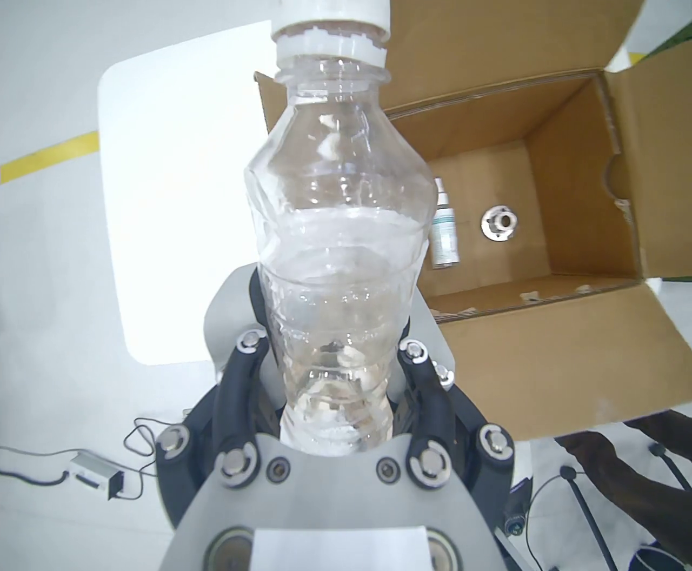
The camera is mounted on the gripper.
**At what distance from the camera does the point at (83, 456) appear in millimeters?**
1100

**Report the point-to-point distance between the point at (408, 391) and the point at (208, 331). (Unit: millimeters)**
78

**what is distance of the point at (408, 391) to the camera
(Unit: millimeters)**
88

**Is the point at (208, 331) nearer the camera than the point at (414, 98), or is it the reverse?**
point at (208, 331)

